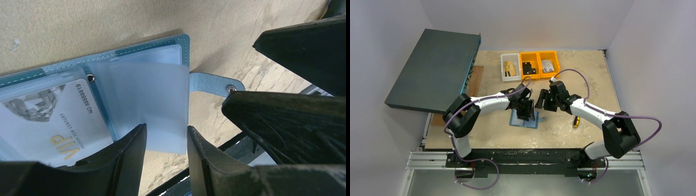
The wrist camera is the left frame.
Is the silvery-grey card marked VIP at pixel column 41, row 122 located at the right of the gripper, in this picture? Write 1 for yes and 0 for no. 0
